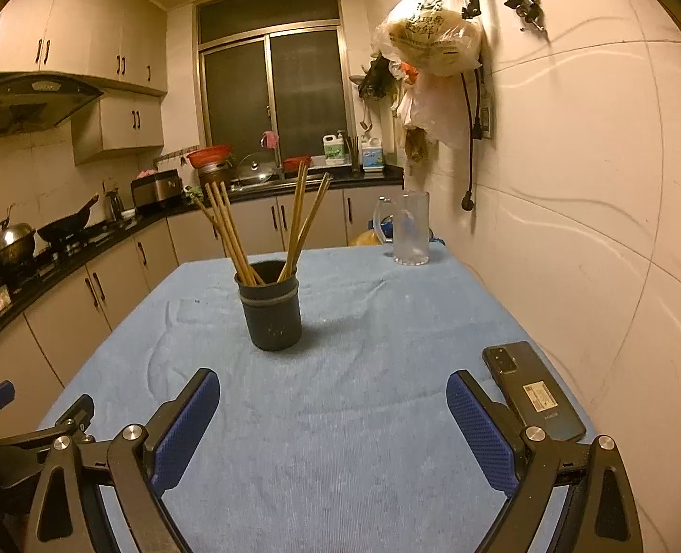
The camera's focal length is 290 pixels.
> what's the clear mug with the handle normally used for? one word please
drinking
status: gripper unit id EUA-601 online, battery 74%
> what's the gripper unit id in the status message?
it's EUA-601
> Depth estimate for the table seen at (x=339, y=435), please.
245 mm
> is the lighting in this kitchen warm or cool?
warm and yellowish
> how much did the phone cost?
the photo doesn't show what it cost, so i can't tell.
